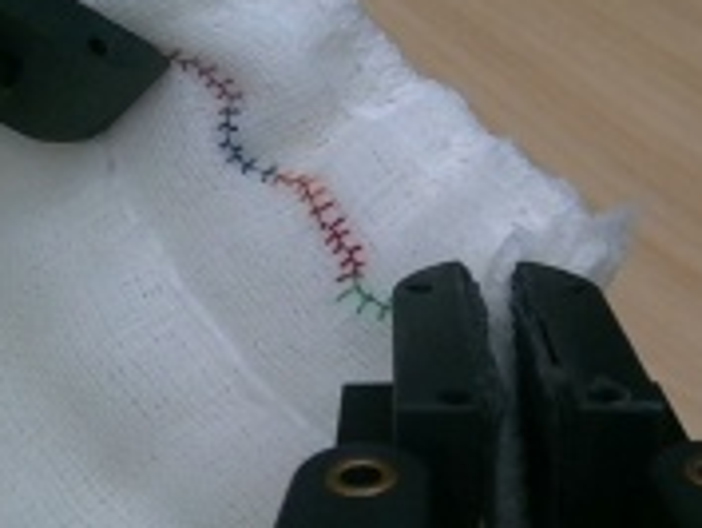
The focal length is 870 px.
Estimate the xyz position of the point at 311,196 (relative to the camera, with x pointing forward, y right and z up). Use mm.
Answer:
(111, -5, 9)

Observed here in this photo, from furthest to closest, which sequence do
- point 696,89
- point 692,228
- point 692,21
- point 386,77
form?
1. point 692,21
2. point 696,89
3. point 692,228
4. point 386,77

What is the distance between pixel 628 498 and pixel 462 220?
0.142 feet

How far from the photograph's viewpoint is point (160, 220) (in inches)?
4.56

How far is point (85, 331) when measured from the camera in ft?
0.35

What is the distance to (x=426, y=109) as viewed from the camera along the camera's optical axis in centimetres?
11.9

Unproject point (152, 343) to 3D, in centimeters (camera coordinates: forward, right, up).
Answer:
(10.5, -2.3, -0.9)

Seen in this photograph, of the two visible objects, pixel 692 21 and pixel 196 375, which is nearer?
pixel 196 375

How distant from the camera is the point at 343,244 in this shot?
0.11m

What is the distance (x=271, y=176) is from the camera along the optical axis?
114 millimetres

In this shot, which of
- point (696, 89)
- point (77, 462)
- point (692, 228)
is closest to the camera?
point (77, 462)

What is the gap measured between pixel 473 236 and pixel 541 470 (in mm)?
33

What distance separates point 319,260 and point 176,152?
0.03m

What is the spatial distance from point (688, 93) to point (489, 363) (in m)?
0.21

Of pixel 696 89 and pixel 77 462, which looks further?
pixel 696 89

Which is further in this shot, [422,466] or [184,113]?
[184,113]

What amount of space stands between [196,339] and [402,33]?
18.6 cm

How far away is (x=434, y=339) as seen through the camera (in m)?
0.08

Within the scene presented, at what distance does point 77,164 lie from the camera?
0.408 ft

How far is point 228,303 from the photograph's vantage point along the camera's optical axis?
106mm

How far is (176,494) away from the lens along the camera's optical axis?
0.10 metres

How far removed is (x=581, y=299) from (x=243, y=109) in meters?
0.05

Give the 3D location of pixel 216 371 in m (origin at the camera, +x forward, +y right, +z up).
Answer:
(0.102, -0.016, -0.013)
